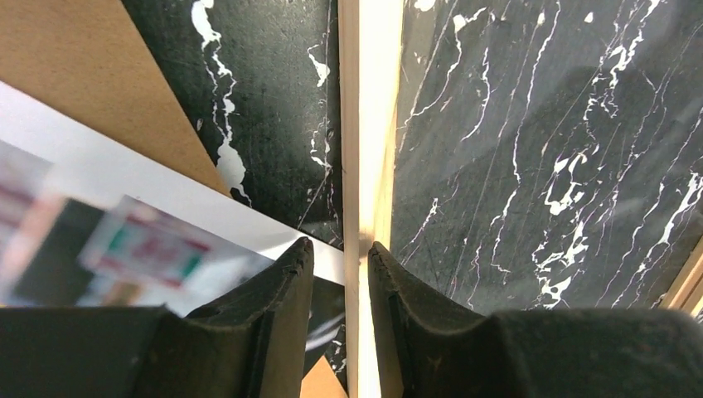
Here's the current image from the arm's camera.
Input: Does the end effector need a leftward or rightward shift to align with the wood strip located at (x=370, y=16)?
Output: The side of the gripper that the wood strip located at (x=370, y=16) is on is the right.
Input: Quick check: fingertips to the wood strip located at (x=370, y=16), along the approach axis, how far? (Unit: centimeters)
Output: The gripper's remaining advance to be level with the wood strip located at (x=370, y=16) is 3.9 cm.
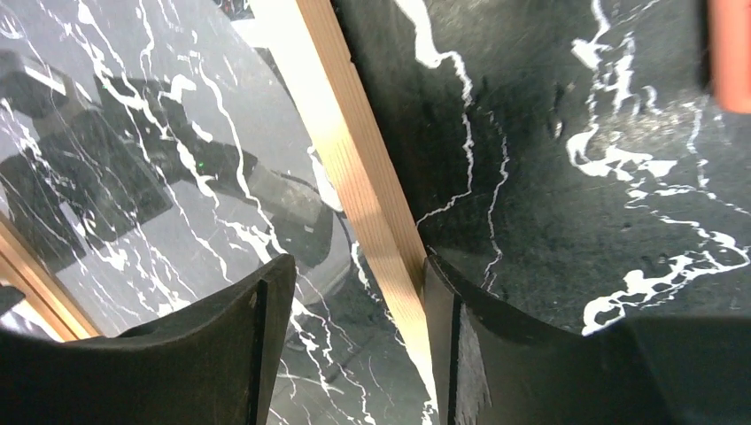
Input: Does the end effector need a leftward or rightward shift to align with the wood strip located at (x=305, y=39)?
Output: The side of the gripper that the wood strip located at (x=305, y=39) is on is the left.
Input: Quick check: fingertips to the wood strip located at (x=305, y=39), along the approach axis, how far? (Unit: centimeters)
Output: The gripper's remaining advance to be level with the wood strip located at (x=305, y=39) is 2.9 cm.
